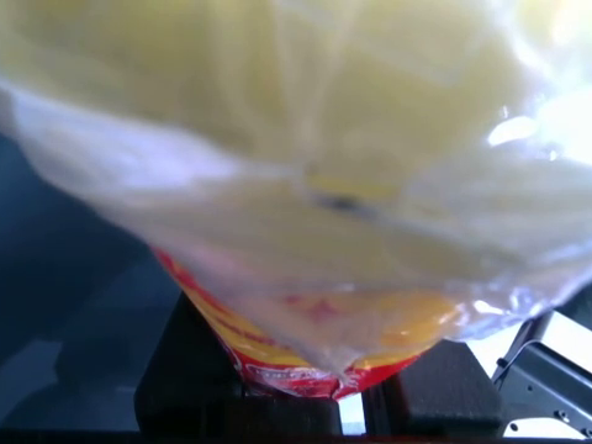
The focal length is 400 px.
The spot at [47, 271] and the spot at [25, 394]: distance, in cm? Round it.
8 centimeters.
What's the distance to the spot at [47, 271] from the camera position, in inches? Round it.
10 inches.
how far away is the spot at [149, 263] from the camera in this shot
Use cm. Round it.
27 centimeters.
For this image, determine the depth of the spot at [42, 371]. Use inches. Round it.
8 inches.
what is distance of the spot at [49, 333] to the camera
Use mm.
227 millimeters.
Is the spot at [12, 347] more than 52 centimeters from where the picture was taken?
No.
